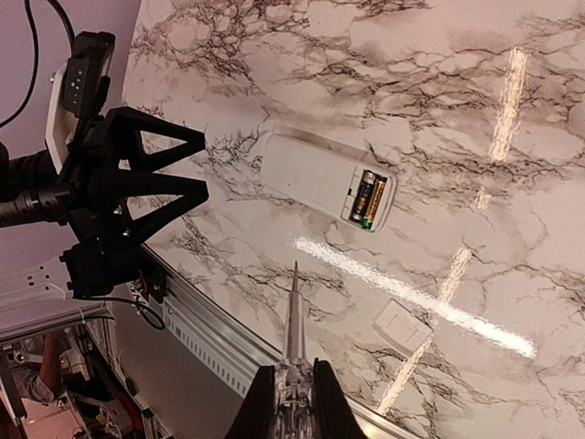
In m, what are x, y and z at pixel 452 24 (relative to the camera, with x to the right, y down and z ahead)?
(0.134, -0.154, 0.195)

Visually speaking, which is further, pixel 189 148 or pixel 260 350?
pixel 260 350

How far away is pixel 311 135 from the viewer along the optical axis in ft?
0.960

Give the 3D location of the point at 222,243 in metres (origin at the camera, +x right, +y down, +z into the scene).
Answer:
(-0.079, 0.033, 0.390)

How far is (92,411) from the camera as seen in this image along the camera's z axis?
2536 mm

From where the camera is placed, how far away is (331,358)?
30.8 centimetres

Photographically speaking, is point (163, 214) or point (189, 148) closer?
point (163, 214)

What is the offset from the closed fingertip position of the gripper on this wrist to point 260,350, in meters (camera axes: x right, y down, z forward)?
(-0.034, 0.118, 0.281)

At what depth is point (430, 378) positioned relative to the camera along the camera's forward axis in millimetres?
243

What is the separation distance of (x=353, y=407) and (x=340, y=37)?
1.243 feet

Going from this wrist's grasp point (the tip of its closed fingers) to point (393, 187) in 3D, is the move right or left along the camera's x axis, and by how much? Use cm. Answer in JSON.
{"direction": "right", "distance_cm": 8.4}

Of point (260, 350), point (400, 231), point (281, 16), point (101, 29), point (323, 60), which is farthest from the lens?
point (101, 29)

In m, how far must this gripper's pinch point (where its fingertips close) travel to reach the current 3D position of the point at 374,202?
0.182

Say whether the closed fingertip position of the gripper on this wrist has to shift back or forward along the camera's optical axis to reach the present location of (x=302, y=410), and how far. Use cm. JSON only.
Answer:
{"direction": "back", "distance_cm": 2.0}

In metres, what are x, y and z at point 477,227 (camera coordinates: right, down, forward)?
(0.147, 0.008, 0.210)

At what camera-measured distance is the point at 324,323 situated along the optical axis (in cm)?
31.0

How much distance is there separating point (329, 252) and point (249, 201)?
0.111m

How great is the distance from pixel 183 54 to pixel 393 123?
32.8cm

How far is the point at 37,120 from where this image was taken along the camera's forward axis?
466mm

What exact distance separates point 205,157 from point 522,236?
35.7 centimetres

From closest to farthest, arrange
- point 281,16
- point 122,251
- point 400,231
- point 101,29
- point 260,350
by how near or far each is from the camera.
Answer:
point 122,251, point 400,231, point 281,16, point 260,350, point 101,29

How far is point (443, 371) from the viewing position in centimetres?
23.4

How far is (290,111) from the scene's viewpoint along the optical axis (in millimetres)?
304

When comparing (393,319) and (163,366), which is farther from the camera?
(163,366)

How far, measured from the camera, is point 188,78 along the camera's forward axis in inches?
15.70

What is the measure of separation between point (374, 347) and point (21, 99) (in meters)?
0.702

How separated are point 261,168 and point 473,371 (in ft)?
0.908
